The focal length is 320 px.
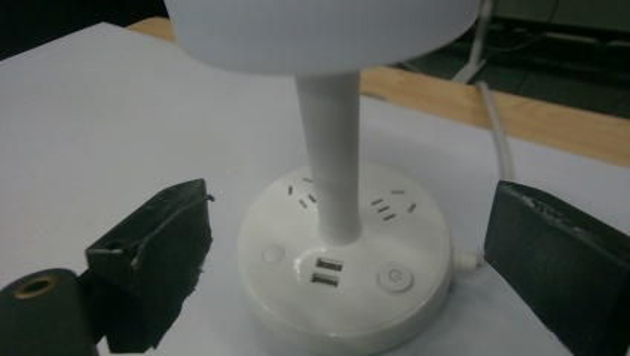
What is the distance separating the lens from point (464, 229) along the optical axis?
206 mm

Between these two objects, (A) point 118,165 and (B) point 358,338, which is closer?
(B) point 358,338

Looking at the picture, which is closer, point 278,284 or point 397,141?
point 278,284

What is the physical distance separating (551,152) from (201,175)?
0.27 metres

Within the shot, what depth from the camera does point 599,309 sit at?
0.199 ft

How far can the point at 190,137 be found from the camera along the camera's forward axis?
0.30 metres

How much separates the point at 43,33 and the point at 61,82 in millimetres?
301

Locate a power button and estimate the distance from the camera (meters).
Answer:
(394,276), 0.155 meters

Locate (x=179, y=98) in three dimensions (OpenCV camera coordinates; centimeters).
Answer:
(-15.1, -8.8, 35.9)

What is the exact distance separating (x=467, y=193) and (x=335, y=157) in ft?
0.45

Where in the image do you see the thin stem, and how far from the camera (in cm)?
[330, 149], 12.9 cm

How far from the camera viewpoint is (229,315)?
0.592ft

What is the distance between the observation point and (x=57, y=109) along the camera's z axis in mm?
372

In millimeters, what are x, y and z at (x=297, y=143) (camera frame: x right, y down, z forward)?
(-14, -30, 282)

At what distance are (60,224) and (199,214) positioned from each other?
9.05 inches

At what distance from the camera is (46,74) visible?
44.3 cm

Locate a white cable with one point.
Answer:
(497, 141)

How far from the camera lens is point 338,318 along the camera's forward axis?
0.476ft

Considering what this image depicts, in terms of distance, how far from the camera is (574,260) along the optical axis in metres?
0.07

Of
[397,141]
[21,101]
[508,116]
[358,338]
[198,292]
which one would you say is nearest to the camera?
[358,338]
